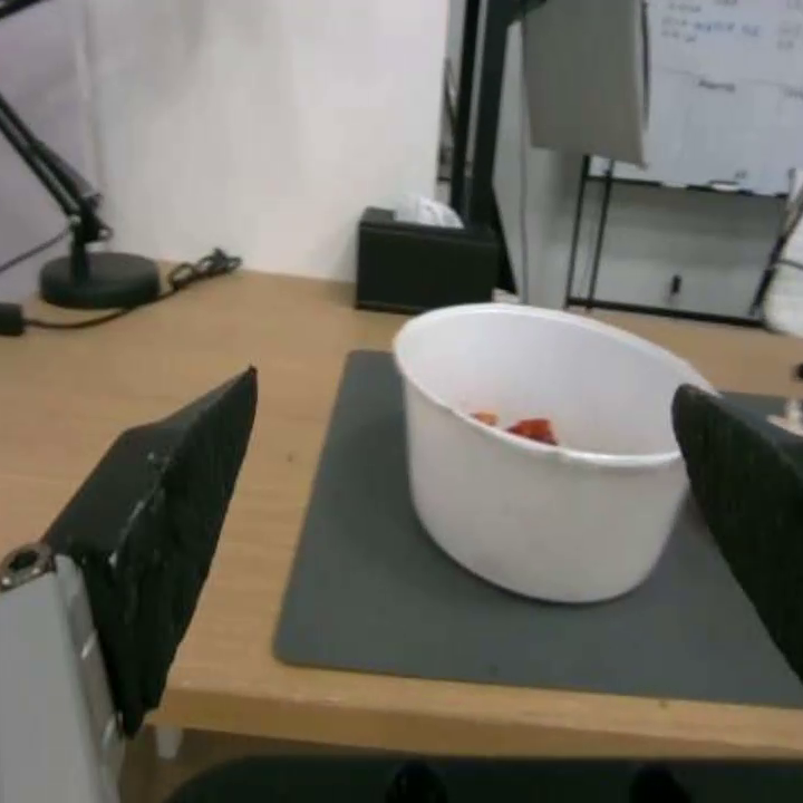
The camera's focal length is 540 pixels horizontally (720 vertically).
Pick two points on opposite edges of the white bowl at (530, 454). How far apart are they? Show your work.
Actual span ~ 21.9 cm
Opposite edges: (500, 585), (564, 314)
Apparent span = sqrt((564 - 500)**2 + (585 - 314)**2) = 278 px
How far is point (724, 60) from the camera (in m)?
2.688
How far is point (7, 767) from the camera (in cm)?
5.5
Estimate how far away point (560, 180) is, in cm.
300.4
